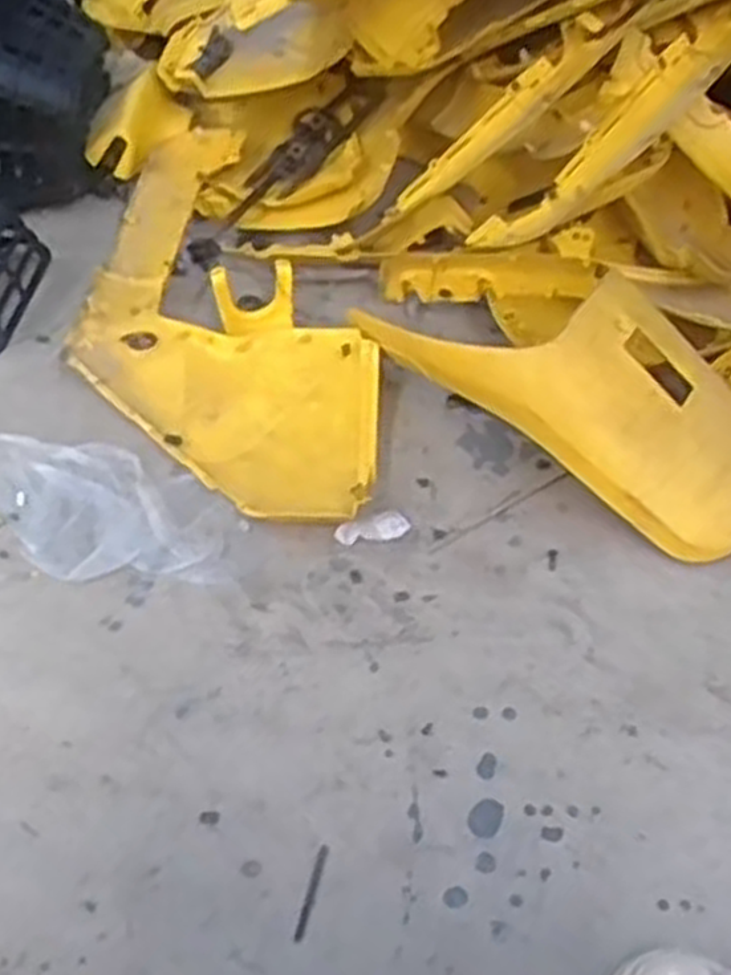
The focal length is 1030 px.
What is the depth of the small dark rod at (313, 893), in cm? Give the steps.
Edge pixels: (325, 844), (296, 943)
True size ≈ 9.6 cm
Size in pixels = sqrt((325 - 296)^2 + (943 - 844)^2) = 103 px
Distance = focal length * true size / size in pixels = 1030 * 9.6 / 103 = 96.0 cm
